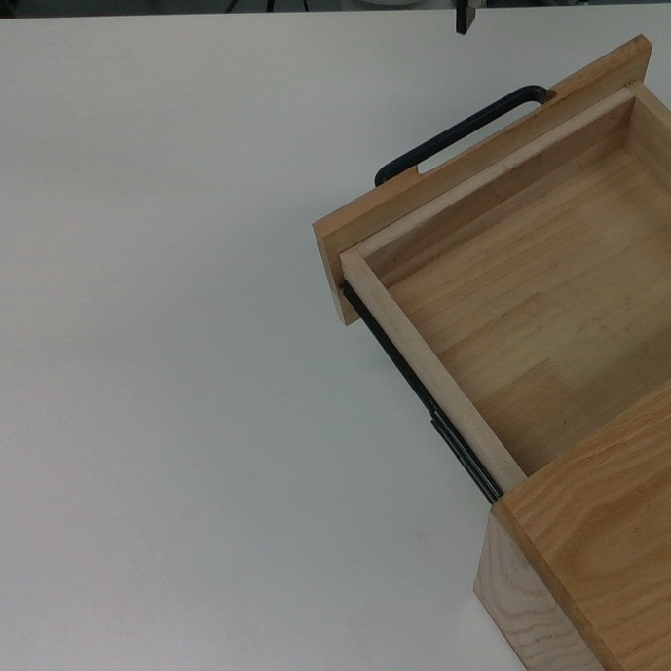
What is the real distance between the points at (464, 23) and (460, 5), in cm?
2.0
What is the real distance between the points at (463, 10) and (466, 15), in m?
0.006
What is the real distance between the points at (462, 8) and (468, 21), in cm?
1.5
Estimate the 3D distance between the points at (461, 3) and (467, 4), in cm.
0.6
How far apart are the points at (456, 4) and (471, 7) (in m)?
0.011
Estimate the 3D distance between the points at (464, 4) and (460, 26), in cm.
1.8
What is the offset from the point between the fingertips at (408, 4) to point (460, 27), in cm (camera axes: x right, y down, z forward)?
3.9, 2.4, -1.8
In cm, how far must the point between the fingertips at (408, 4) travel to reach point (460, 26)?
4.9
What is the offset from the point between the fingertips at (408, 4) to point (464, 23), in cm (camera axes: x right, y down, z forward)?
4.2, 2.1, -1.8
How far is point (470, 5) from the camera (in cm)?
62.2
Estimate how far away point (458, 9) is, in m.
0.625
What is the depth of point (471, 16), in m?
0.632
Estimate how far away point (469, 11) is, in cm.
62.8
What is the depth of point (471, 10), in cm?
62.7
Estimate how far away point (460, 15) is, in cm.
63.0
